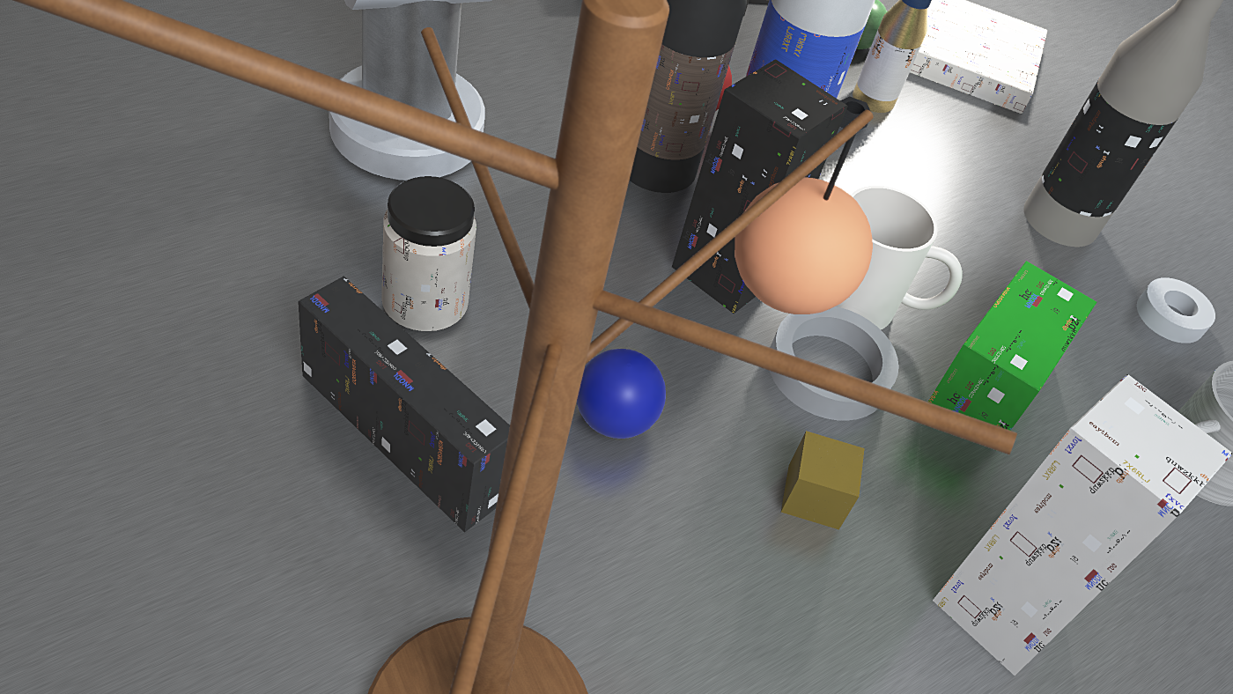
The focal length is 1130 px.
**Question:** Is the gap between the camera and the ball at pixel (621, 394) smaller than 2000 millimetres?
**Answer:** yes

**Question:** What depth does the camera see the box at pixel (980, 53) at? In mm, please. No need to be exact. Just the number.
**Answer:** 1243

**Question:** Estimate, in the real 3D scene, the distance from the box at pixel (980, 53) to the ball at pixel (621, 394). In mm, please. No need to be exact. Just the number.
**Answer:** 691

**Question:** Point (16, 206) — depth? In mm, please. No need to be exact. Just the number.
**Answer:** 898

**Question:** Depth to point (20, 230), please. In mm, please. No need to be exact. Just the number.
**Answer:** 883

